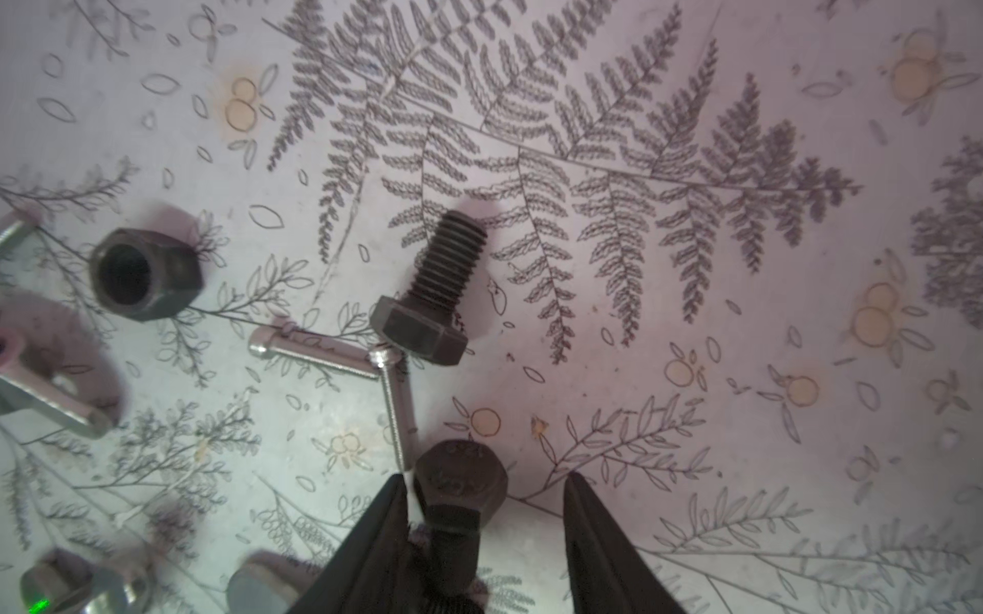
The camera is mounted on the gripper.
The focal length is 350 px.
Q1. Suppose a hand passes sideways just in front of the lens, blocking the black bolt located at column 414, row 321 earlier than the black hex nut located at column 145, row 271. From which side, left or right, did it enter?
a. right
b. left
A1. a.

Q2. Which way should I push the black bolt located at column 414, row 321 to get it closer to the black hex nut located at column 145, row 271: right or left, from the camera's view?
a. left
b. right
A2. a.

